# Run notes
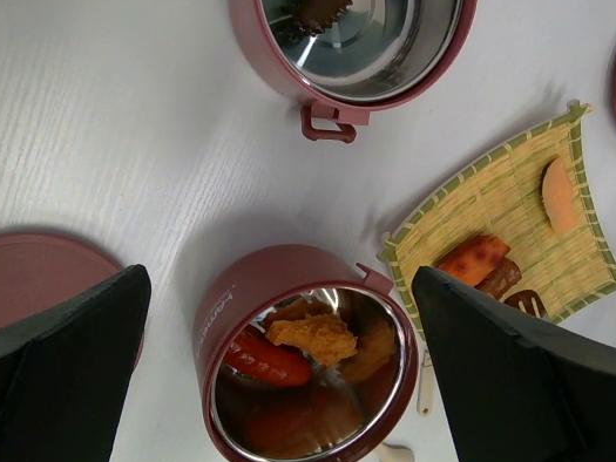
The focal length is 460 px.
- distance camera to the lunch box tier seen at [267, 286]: 278 millimetres
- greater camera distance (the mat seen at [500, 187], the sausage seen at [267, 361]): The mat
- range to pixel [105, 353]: 111 millimetres
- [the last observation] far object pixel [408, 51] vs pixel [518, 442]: Pixel [408, 51]
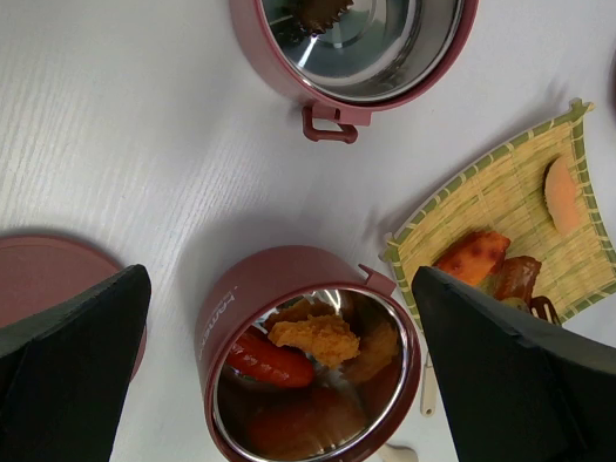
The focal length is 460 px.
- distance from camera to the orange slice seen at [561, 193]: 420 millimetres
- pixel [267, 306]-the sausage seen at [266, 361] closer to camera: Pixel [267, 306]
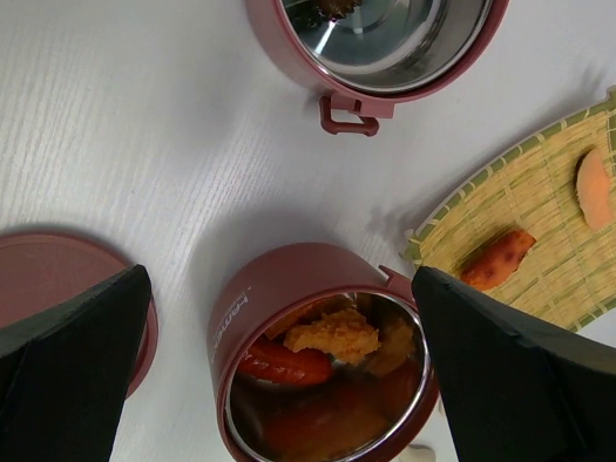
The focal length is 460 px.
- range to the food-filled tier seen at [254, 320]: 254 millimetres
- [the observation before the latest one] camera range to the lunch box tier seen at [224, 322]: 278 millimetres
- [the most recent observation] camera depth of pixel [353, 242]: 356 millimetres
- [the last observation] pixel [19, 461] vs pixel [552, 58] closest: Pixel [19, 461]
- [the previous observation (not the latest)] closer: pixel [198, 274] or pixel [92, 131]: Pixel [92, 131]
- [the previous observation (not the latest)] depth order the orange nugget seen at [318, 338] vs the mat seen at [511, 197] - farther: The mat
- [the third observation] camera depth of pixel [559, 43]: 355 millimetres
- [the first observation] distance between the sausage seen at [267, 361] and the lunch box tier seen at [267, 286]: 96 millimetres
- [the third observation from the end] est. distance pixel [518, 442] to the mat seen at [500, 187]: 351 millimetres
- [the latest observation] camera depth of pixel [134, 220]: 299 millimetres
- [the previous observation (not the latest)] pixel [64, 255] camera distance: 298 millimetres
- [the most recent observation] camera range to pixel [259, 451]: 287 millimetres
